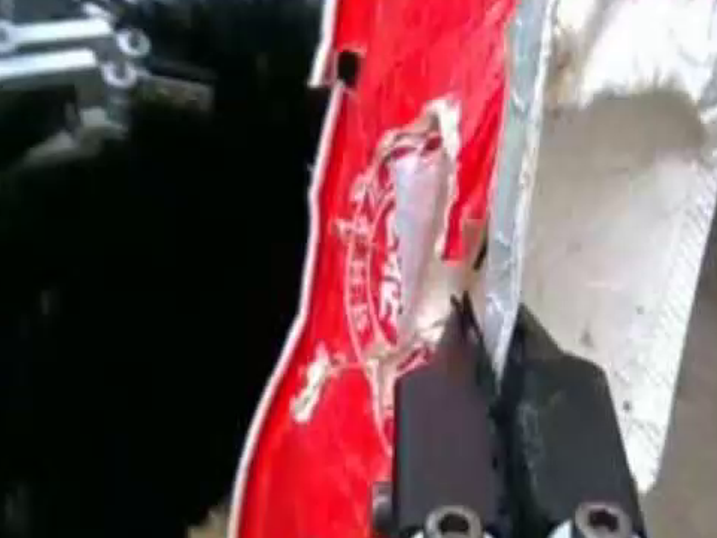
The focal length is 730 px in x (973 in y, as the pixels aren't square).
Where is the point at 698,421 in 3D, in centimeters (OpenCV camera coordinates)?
(32.4, 10.8, 65.8)

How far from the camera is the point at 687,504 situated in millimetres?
594

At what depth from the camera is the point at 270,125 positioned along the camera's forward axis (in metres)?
0.315

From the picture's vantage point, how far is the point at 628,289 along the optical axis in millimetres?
144

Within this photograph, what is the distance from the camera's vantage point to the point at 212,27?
11.90 inches

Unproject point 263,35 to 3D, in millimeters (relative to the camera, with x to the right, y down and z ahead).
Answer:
(-37, -70, 301)

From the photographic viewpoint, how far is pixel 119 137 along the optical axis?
0.318 m

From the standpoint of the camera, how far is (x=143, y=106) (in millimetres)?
302

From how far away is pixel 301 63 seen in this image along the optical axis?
29.9 cm

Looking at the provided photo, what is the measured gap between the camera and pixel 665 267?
143 millimetres

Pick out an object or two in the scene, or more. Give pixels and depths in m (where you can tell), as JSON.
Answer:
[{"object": "wrapper", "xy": [444, 39]}, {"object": "bin", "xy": [72, 409], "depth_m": 0.344}]
